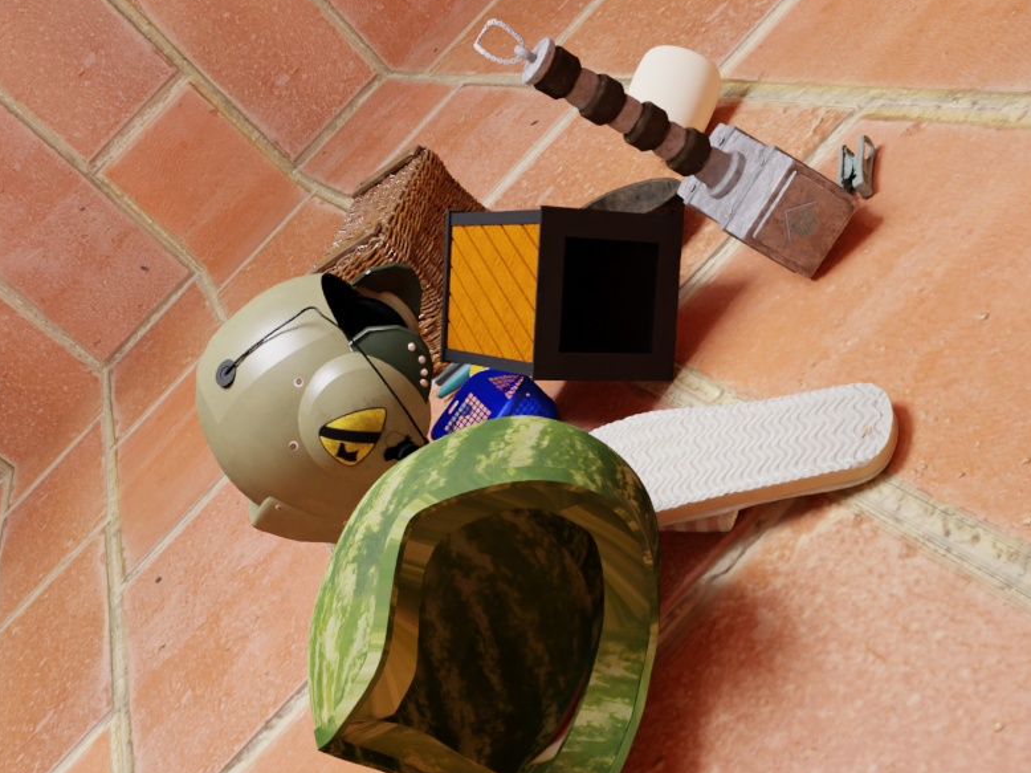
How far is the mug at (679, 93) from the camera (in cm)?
135.3
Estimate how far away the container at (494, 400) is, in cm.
116.2
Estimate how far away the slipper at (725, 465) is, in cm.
86.8
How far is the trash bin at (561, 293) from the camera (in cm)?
107.7
